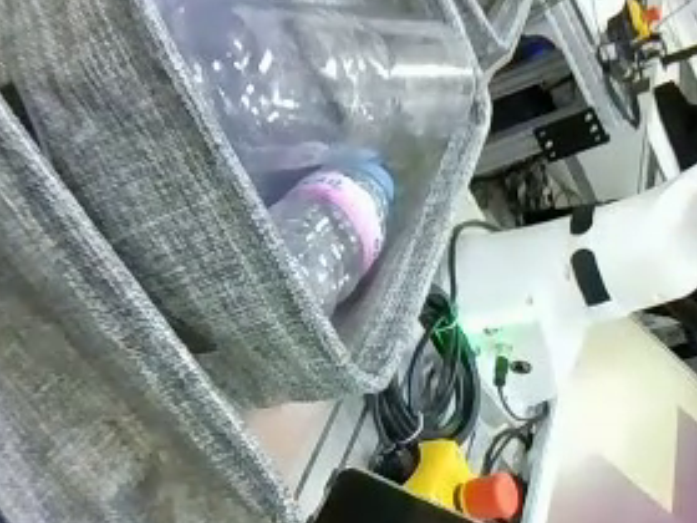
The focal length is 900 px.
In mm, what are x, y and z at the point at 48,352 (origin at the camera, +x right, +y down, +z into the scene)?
(-102, 28, 294)

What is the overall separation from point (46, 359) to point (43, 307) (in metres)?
0.025

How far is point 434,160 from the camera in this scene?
51.7 cm

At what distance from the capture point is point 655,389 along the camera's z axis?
1.124 metres

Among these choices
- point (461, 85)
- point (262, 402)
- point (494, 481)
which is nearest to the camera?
point (262, 402)

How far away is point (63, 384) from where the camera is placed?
0.976 feet

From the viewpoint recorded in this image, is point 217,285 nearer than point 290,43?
Yes

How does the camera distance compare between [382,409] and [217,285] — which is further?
[382,409]

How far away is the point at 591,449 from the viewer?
3.155ft

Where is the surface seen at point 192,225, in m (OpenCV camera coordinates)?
(-0.052, -0.013, 0.301)

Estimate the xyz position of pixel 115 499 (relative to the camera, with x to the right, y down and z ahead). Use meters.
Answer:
(-0.083, 0.080, 0.301)

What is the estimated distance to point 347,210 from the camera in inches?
16.23

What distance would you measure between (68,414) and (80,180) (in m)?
0.079

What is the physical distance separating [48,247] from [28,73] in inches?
2.59

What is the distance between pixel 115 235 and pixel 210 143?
0.051 m

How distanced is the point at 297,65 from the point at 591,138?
5.243ft

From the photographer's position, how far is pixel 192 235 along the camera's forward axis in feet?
0.991

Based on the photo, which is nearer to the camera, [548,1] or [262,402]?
[262,402]

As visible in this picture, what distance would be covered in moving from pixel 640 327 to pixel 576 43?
82.7 centimetres

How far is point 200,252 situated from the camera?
305 millimetres

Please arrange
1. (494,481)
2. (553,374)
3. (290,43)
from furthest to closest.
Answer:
(553,374), (494,481), (290,43)

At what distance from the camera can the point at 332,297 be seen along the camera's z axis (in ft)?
1.267

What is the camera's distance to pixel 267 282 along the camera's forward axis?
310 millimetres
